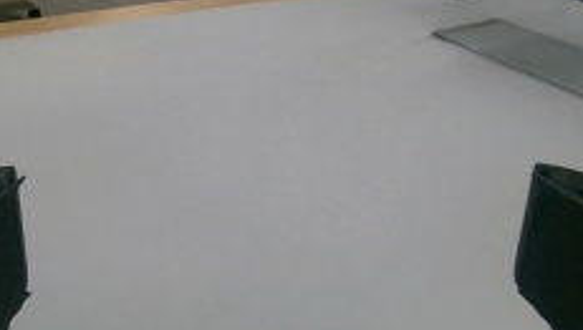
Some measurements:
I want to know how far pixel [455, 119] is from the camera. I need it in millimetres.

351

What distance separates pixel [485, 94] from the camera, in millimetres?

388

What's the spatial distance between pixel [402, 104] and pixel [455, 119], in millimetres?

32

From the camera's point of view, is pixel [114, 112] more than 200 mm away?

Yes

How far is pixel [324, 11] from me, looking through this camera, in millimetres?

510

